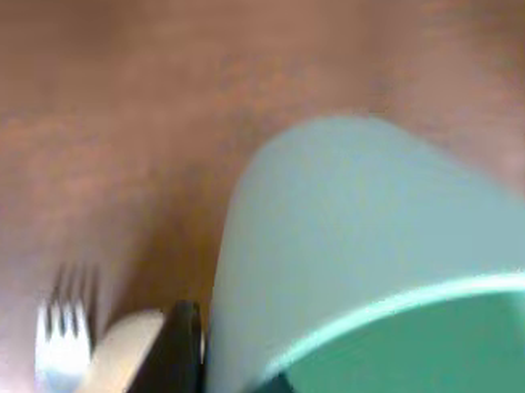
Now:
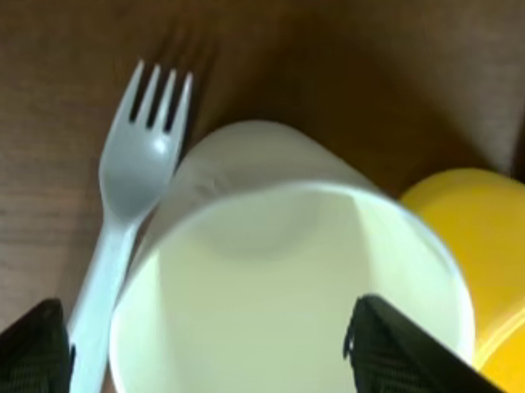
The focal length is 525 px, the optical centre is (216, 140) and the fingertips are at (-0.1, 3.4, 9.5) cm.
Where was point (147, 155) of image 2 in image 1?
[67, 360]
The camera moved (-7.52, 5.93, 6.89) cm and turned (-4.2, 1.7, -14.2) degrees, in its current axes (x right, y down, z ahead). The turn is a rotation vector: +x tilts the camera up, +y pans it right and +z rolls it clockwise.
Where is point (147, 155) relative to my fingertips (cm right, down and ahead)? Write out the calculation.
In image 1: (67, 360)
Lens distortion: small
Corrected for the turn = (67, 360) rotated by (4.2, -1.7, 14.2) degrees = (10, 274)
Disparity in x = 10 - 147 = -137 px
Pixels from centre = 10 - 216 = -206 px
Depth = (focal length × move right - pixels from centre × move ahead) / disparity = (525 × (-7.52) - (-206) × 6.89) / (-137) = (-3948 - (-1419.34)) / (-137) = -2528.66 / (-137) = 18.5 cm
Right of the camera = (x - centre x) × depth / focal length = (147 - 216) × 18.5 / 525 = -2.4 cm
Down from the camera = (y - centre y) × depth / focal length = (155 - 140) × 18.5 / 525 = 0.5 cm
From the fingertips = (right, down, depth) - fingertips = (-2.4, 0.5, 18.5) - (-0.1, 3.4, 9.5) = (-2.3, -2.9, 9.0) cm
Between the fingers? no
